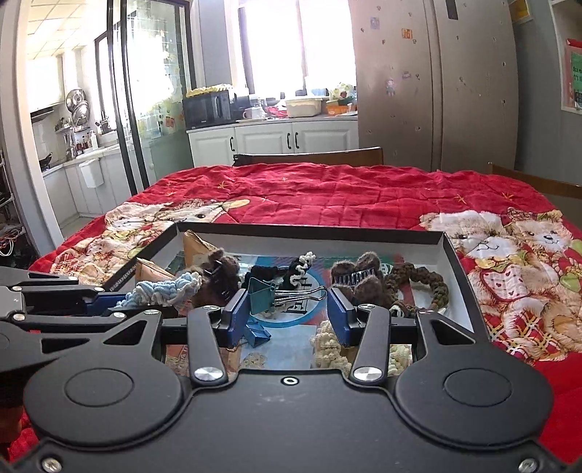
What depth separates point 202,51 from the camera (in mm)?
2027

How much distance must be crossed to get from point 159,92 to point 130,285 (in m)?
2.170

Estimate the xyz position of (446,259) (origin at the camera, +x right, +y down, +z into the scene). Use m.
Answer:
(0.154, 0.029, 0.232)

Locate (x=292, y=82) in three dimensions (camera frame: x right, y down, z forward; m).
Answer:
(0.025, -1.241, 2.063)

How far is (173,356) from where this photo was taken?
18.2 cm

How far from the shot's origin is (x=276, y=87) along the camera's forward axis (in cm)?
212.8

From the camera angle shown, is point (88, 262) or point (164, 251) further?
point (88, 262)

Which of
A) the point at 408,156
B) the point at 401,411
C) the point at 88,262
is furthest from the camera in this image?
the point at 408,156

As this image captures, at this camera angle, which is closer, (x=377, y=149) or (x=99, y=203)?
(x=377, y=149)

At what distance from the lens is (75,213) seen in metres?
2.833

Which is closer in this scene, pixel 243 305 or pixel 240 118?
pixel 243 305

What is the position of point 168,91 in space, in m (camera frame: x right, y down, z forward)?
(-1.022, -1.157, 1.916)

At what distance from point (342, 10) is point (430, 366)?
239.0 centimetres

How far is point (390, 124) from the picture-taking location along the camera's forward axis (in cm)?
123.8

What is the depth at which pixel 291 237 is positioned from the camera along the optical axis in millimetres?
294

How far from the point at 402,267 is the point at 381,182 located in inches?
12.20

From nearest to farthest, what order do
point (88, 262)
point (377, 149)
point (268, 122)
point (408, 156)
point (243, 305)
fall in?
point (243, 305), point (88, 262), point (377, 149), point (408, 156), point (268, 122)

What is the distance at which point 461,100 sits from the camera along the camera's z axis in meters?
1.050

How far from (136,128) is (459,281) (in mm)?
2052

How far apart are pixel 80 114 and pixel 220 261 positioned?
4.086 meters

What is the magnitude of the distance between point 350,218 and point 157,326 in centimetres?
33.3

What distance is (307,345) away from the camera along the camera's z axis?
7.49 inches

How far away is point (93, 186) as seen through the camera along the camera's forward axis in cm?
235.9
